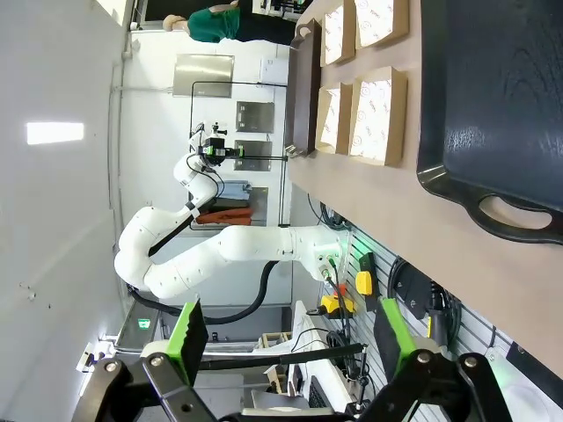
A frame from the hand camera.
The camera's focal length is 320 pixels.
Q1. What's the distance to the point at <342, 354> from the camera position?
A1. 26.4 inches

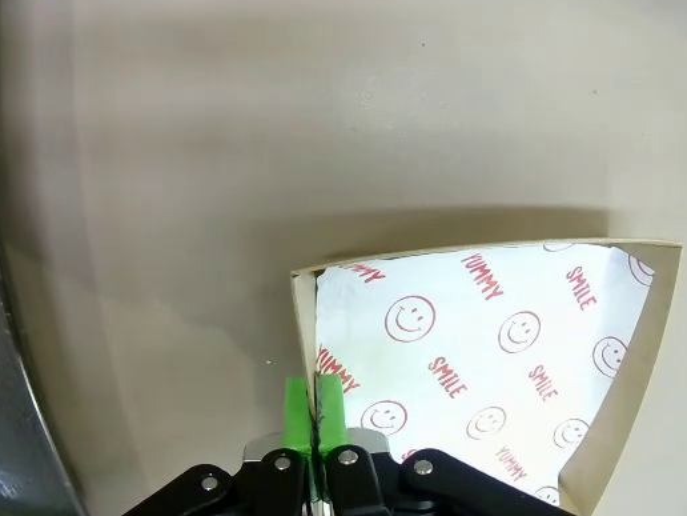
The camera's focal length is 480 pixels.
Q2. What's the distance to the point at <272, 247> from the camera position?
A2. 6.0 inches

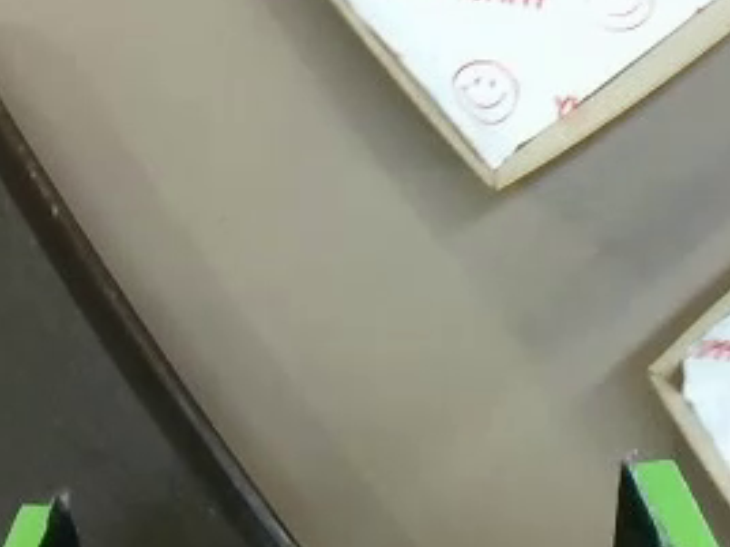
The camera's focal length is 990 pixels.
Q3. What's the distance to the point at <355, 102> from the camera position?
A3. 10.3 inches

